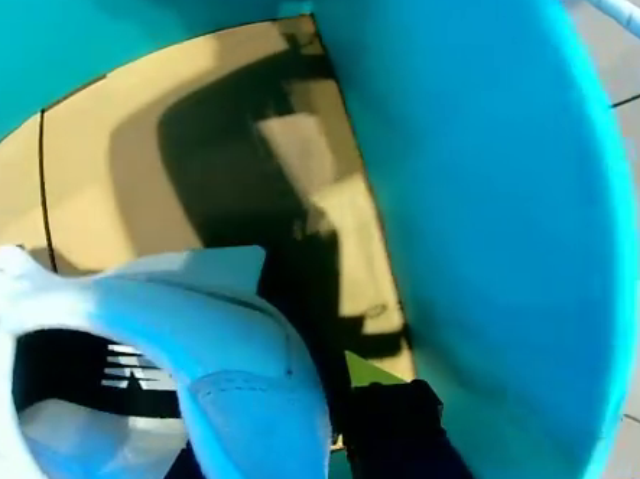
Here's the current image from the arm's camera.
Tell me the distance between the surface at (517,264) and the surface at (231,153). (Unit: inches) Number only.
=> 5.8
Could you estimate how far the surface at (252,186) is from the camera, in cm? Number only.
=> 16.1
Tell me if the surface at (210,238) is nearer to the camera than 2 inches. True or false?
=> False
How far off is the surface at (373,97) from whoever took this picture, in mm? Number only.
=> 126
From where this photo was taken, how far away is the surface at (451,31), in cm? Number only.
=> 6.1
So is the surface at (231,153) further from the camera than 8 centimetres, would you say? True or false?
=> True
